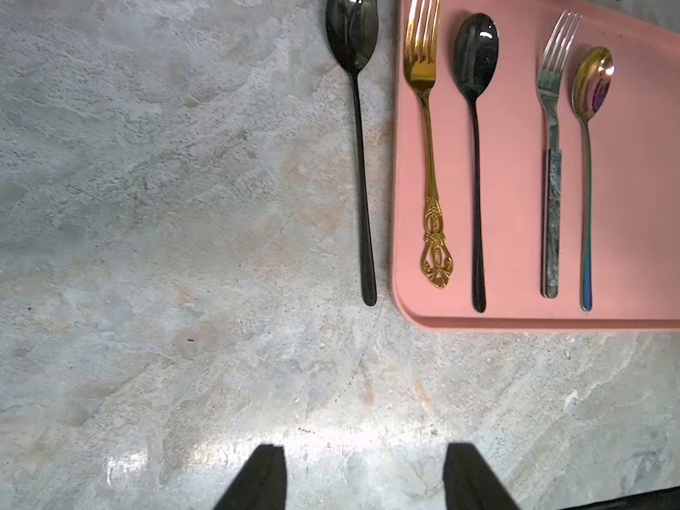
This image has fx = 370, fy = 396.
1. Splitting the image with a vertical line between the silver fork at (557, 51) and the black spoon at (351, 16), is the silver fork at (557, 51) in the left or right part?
right
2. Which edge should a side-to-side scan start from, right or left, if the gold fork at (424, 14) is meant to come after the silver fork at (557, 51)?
right
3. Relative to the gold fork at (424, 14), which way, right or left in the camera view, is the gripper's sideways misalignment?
left
